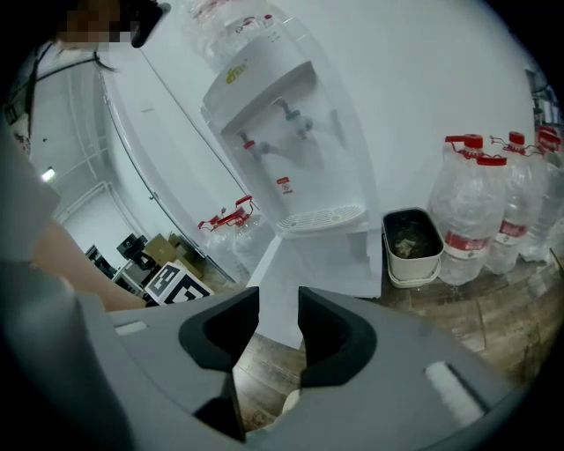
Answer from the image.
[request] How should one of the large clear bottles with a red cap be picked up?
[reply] Hold it firmly by the neck or handle and keep it upright, without squeezing the thin plastic sides.
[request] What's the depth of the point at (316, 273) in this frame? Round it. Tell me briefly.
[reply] Depth: 57 cm.
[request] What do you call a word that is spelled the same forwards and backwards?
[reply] It is called a palindrome.
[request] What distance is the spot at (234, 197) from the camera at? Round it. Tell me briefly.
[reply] Roughly 76 cm.
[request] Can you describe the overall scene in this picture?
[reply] A fisheye view looks past a gripper's dark fingertips towards a white water dispenser against a pale wall. Large clear bottles with red caps stand on the wood-look floor on both sides, and a small bin sits beside the dispenser. Farther back on the left are cardboard boxes and a black-and-white square marker.
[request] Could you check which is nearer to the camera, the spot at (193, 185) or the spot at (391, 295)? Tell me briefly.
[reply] The spot at (391, 295), I think.
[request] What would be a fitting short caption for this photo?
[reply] Gripper facing a water dispenser
